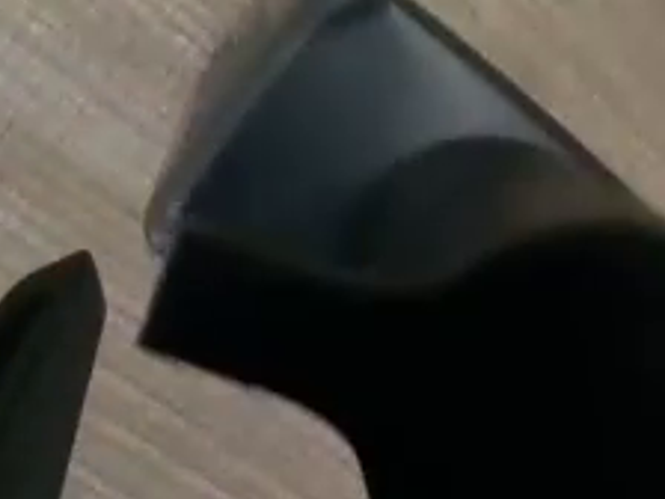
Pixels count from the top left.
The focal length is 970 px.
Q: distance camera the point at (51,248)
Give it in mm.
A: 194 mm
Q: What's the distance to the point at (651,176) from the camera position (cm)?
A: 20.3 cm
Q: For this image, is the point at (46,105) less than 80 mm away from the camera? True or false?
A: false
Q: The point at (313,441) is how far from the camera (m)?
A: 0.211 m
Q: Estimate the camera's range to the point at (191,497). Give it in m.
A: 0.212 m
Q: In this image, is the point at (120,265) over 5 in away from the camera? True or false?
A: true
